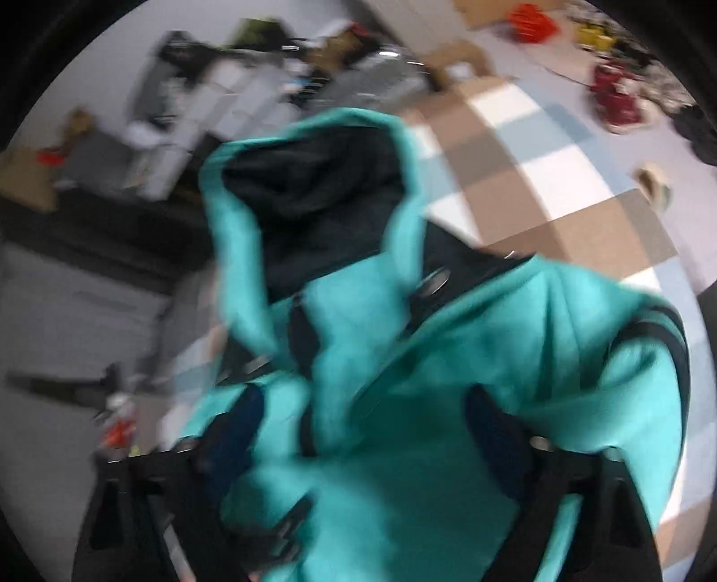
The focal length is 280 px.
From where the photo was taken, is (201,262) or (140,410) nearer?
(140,410)

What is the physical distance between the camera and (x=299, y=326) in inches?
9.54

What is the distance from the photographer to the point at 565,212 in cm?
14.3

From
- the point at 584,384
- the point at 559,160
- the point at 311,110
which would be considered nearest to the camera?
the point at 584,384

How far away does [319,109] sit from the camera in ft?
2.284

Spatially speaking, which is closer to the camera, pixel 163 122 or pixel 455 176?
pixel 455 176

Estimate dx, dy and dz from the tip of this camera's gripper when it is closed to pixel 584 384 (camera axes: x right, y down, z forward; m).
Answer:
(0.100, -0.001, -0.035)

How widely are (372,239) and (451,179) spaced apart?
0.085 meters

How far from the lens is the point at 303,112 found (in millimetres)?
703

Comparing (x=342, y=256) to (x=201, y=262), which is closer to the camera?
(x=342, y=256)

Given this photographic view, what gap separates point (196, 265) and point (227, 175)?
1.846 metres

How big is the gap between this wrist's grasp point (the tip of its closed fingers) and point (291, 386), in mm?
122

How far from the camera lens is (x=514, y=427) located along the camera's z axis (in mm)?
67

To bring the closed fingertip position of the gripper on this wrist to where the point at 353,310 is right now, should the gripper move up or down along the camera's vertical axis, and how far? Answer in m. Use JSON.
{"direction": "up", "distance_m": 0.035}

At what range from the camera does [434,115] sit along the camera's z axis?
233 millimetres

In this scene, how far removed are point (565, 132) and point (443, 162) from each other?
11.7 centimetres

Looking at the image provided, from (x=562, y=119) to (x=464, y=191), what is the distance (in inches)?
4.81

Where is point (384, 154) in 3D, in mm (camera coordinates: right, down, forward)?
(16, -125, 198)

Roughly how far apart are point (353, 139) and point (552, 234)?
176mm

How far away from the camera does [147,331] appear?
2.353 metres

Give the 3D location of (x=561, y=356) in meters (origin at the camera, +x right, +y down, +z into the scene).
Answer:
(0.091, 0.022, 0.102)

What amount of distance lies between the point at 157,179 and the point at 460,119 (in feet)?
4.647

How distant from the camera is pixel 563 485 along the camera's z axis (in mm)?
42

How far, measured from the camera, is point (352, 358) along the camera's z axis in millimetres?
203

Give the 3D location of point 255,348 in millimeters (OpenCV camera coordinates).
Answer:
(-105, 38, 251)

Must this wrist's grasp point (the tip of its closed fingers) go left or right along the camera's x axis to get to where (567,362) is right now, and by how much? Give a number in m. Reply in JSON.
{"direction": "right", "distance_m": 0.092}

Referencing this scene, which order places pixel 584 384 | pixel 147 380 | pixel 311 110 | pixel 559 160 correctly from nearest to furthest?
1. pixel 584 384
2. pixel 559 160
3. pixel 311 110
4. pixel 147 380
